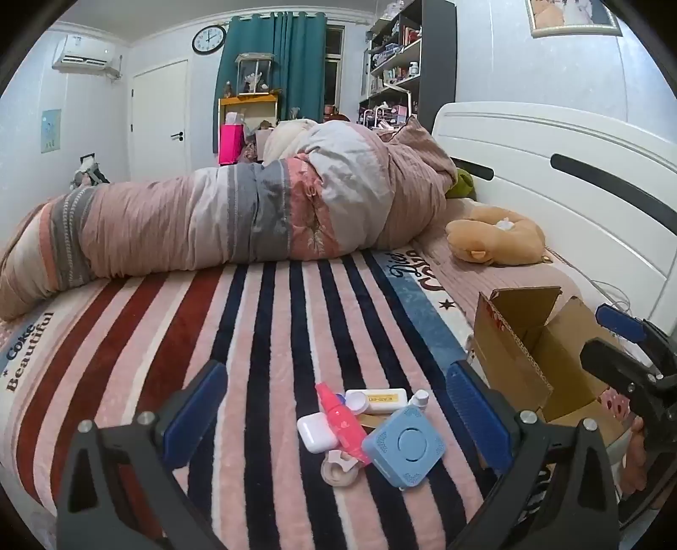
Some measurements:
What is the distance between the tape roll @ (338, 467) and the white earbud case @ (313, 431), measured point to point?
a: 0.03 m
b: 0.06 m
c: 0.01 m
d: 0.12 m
b
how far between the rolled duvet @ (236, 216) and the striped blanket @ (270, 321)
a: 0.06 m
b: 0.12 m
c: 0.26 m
c
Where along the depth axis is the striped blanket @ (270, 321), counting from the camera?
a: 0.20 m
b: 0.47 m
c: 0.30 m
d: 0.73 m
b
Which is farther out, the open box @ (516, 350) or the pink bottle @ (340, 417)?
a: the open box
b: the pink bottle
b
